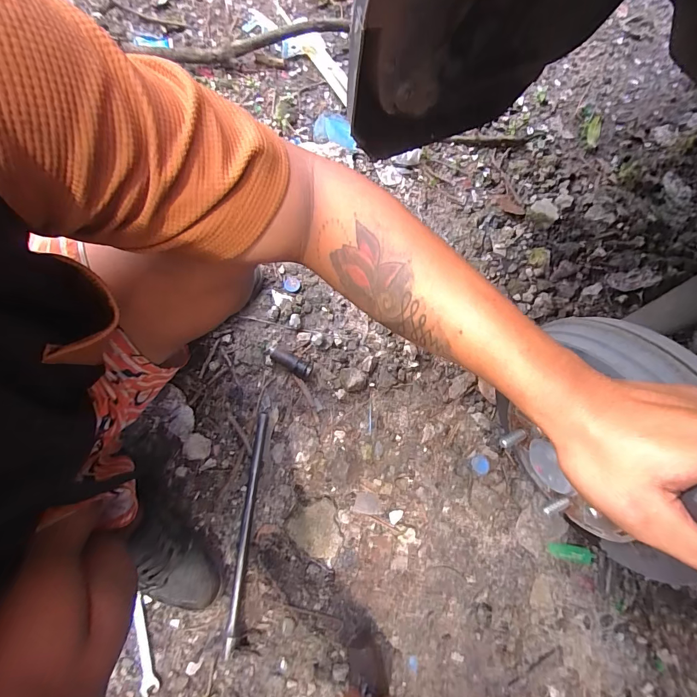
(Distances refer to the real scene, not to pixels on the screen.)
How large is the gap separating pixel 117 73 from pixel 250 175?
0.07 meters

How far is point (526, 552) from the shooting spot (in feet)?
1.99

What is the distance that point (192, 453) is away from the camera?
2.039 ft

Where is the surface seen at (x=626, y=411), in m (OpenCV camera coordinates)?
(0.156, 0.035, 0.208)

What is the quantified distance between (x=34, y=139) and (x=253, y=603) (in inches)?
25.65

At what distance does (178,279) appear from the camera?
298 millimetres

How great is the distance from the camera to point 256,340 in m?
0.69

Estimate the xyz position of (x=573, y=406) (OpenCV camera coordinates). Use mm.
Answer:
(132, 34, 218)

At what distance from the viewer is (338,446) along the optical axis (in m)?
0.65

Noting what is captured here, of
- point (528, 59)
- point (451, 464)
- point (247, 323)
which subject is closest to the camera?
point (528, 59)

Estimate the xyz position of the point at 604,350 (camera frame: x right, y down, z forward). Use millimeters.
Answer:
(195, 1, 282)

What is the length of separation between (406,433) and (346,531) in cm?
18.8

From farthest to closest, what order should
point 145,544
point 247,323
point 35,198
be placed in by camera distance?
point 247,323, point 145,544, point 35,198

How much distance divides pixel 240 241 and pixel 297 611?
0.59 meters

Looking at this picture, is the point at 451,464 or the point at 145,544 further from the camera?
the point at 451,464

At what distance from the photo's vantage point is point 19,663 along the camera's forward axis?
8.86 inches

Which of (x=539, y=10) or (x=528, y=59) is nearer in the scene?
(x=539, y=10)

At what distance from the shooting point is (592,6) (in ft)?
0.98

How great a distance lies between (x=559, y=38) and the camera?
1.045 feet

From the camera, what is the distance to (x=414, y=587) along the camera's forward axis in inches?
23.26

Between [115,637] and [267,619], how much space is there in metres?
0.36

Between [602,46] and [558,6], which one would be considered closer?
[558,6]
